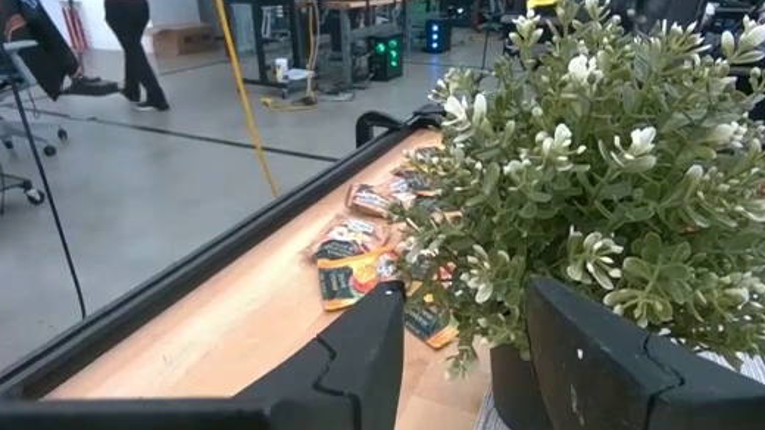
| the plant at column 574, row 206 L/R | Right |
